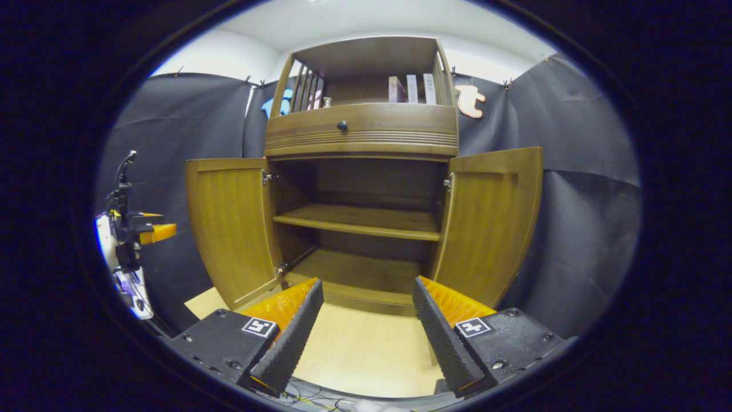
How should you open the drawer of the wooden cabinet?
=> Grip the dark knob and pull straight out.
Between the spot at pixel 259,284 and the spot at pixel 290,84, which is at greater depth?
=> spot at pixel 290,84
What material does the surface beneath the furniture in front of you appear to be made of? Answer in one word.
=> Wood
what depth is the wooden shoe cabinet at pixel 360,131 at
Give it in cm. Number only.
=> 29.8
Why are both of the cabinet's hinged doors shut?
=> They aren't shut; both of the cabinet's hinged doors are wide open.
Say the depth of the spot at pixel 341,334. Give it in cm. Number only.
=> 32.7
